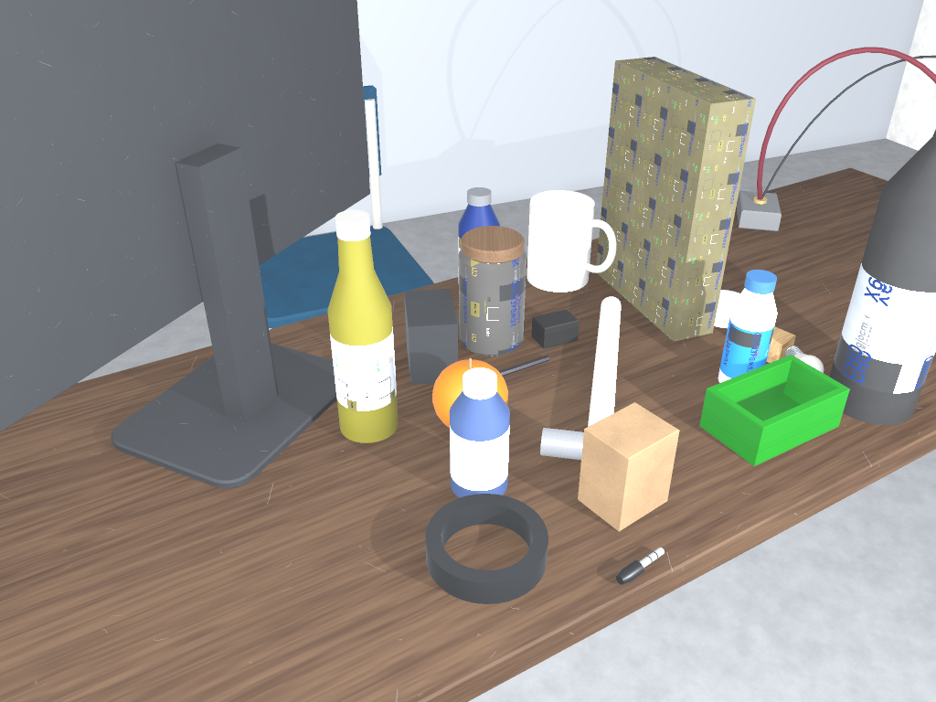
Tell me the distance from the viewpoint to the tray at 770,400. Around 885 mm.
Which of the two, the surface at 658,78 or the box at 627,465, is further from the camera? The farther one is the surface at 658,78.
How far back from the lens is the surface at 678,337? Roughly 990 mm from the viewpoint.
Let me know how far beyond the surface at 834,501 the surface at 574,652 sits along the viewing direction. Roughly 896 mm farther from the camera.
